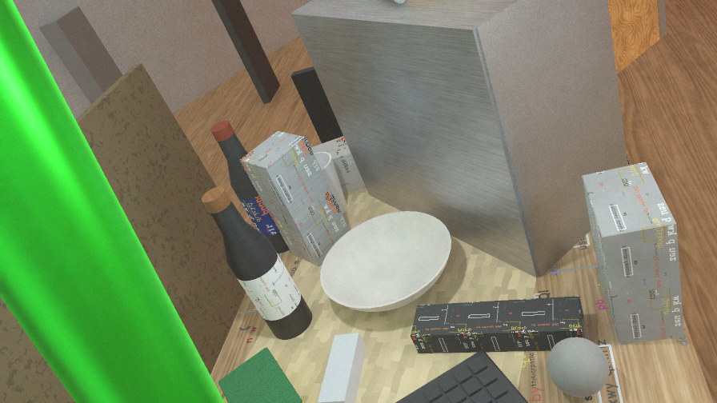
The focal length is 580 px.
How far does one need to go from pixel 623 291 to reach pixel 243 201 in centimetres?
55.8

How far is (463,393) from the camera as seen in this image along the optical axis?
2.000 feet

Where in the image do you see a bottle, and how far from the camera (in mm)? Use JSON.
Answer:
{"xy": [258, 269], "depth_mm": 719}

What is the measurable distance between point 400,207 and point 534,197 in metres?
0.29

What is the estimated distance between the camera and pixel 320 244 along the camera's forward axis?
0.88 meters

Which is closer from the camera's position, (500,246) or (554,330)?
(554,330)

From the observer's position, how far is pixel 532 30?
0.58 meters

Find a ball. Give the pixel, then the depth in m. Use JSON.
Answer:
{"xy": [578, 367], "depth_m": 0.545}

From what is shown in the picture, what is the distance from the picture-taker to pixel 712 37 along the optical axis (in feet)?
7.75

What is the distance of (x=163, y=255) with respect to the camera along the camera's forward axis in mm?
1075

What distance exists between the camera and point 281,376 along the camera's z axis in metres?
0.70

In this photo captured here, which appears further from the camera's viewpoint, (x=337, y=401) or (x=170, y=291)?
(x=170, y=291)

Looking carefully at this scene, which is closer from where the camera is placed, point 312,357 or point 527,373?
point 527,373

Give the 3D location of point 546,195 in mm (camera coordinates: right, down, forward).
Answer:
(218, -7, 674)

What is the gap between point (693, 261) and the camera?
5.053 ft

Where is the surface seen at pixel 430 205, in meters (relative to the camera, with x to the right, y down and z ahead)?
(0.103, 0.005, 0.831)

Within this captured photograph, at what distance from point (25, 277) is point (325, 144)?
0.78 m

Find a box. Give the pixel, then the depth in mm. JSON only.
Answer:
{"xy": [296, 195], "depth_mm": 832}

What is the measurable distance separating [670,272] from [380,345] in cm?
33.9

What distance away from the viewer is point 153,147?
110.2 cm
